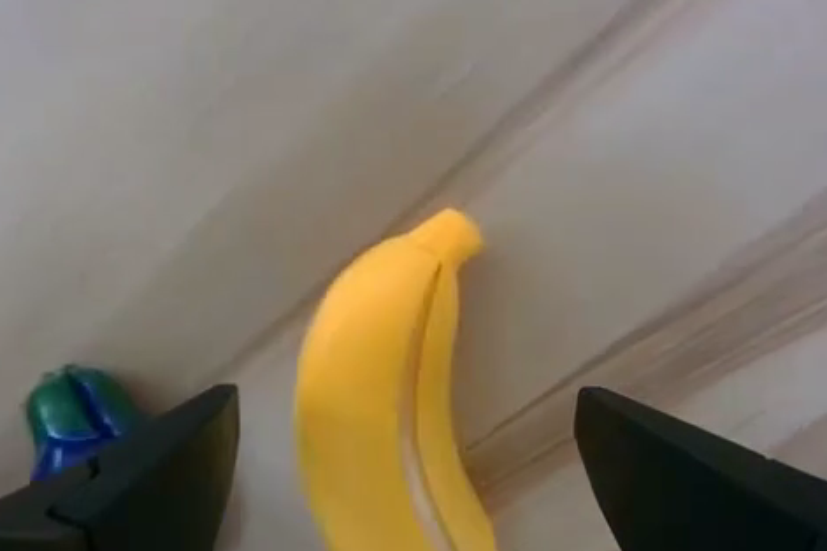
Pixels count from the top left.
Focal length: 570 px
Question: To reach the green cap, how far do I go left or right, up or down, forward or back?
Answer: left: 7.6 cm / down: 1.3 cm / forward: 1.9 cm

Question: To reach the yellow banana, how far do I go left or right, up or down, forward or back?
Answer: left: 0.3 cm / down: 0.6 cm / back: 0.5 cm

